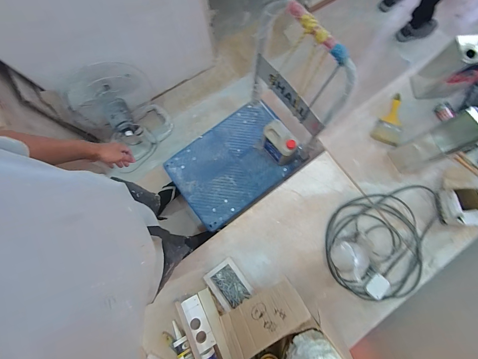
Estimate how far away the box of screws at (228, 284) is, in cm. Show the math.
Opposite edges: (215, 267), (241, 304)
True span across the view ≈ 17.0 cm
Span in pixels = √((241 - 215)² + (304 - 267)²) = 45 px
Focal length ≈ 250 px
Distance = focal length · true span / span in pixels = 250 · 17.0 / 45 = 94.4 cm
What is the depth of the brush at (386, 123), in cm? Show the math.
Opposite edges: (399, 93), (374, 140)
True span across the view ≈ 21.3 cm
Span in pixels = √((399 - 374)² + (140 - 93)²) = 53 px
Distance = focal length · true span / span in pixels = 250 · 21.3 / 53 = 100.5 cm
